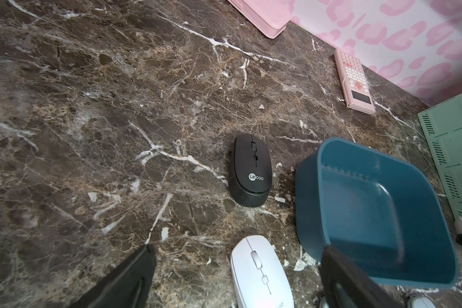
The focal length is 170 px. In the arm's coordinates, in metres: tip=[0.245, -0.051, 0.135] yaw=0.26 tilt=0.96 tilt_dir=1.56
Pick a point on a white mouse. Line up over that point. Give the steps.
White mouse: at (263, 292)
Going straight down, the gripper lands at: (198, 247)
Gap right in the picture: about 0.065 m
Gap up in the picture: about -0.039 m
Picture right, in the arm's axes = (cos(yaw), sin(yaw)) = (cos(0.26), sin(0.26)) = (0.966, 0.257)
Picture up, in the arm's axes = (-sin(yaw), cos(yaw)) = (-0.257, 0.966)
Move = gap right * picture right + gap up * picture up = 0.065 * (0.966, 0.257) + (-0.039) * (-0.257, 0.966) = (0.073, -0.021) m
Goal = tip + move = (0.245, -0.051) + (0.073, -0.021) = (0.318, -0.072) m
Distance to move = sqrt(0.073^2 + (-0.021)^2) = 0.076 m
Lined up before the move (within 0.02 m)? 0.076 >= 0.02, so no
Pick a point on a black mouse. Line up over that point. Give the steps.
Black mouse: at (250, 170)
Going straight down, the gripper lands at: (198, 247)
Gap right in the picture: about 0.052 m
Gap up in the picture: about 0.082 m
Picture right, in the arm's axes = (cos(yaw), sin(yaw)) = (cos(0.26), sin(0.26)) = (0.966, 0.257)
Picture up, in the arm's axes = (-sin(yaw), cos(yaw)) = (-0.257, 0.966)
Move = gap right * picture right + gap up * picture up = 0.052 * (0.966, 0.257) + 0.082 * (-0.257, 0.966) = (0.029, 0.093) m
Goal = tip + move = (0.245, -0.051) + (0.029, 0.093) = (0.274, 0.042) m
Distance to move = sqrt(0.029^2 + 0.093^2) = 0.097 m
Lined up before the move (within 0.02 m)? 0.097 >= 0.02, so no
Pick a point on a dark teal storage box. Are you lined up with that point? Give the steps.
Dark teal storage box: at (369, 208)
Going straight down, the gripper lands at: (198, 247)
Gap right in the picture: about 0.291 m
Gap up in the picture: about 0.053 m
Picture right, in the arm's axes = (cos(yaw), sin(yaw)) = (cos(0.26), sin(0.26)) = (0.966, 0.257)
Picture up, in the arm's axes = (-sin(yaw), cos(yaw)) = (-0.257, 0.966)
Move = gap right * picture right + gap up * picture up = 0.291 * (0.966, 0.257) + 0.053 * (-0.257, 0.966) = (0.267, 0.126) m
Goal = tip + move = (0.245, -0.051) + (0.267, 0.126) = (0.512, 0.075) m
Distance to move = sqrt(0.267^2 + 0.126^2) = 0.295 m
Lined up (within 0.02 m)? 0.295 >= 0.02, so no
